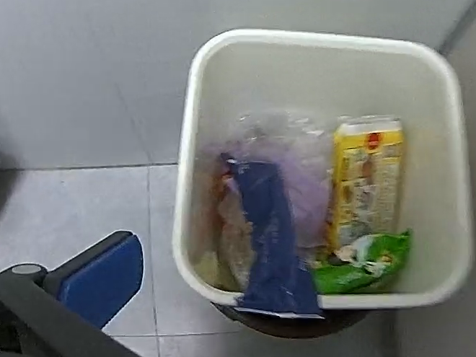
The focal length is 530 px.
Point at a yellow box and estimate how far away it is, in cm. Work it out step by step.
Location: (368, 177)
Edges: (363, 235), (370, 116)
Size in pixels = sqrt((370 - 363)**2 + (235 - 116)**2) = 119 px
Physical size ~ 11.9 cm
Depth = focal length * physical size / size in pixels = 530 * 11.9 / 119 = 53.0 cm
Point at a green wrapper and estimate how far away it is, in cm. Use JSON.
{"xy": [367, 256], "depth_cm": 48.8}
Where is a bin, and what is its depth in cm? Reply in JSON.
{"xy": [205, 83], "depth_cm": 43.5}
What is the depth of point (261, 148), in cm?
53.5
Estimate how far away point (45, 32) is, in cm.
43.3
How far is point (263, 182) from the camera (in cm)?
46.6
